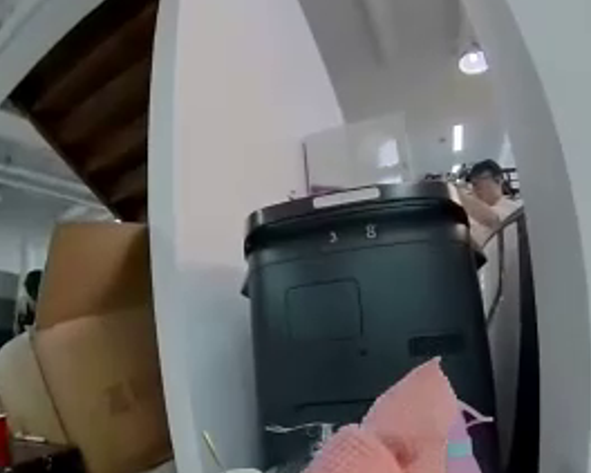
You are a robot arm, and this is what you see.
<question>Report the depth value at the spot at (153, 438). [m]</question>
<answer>Maybe 0.788 meters.</answer>
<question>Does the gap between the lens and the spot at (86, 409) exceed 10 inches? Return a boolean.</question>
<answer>True</answer>
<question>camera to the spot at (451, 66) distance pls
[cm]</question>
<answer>The camera is 394.9 centimeters from the spot at (451, 66).</answer>
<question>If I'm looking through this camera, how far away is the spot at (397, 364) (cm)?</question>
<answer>Approximately 61.5 centimeters.</answer>
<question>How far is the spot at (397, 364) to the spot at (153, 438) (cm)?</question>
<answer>70.5 centimeters or so.</answer>
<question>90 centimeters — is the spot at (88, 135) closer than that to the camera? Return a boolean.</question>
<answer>False</answer>
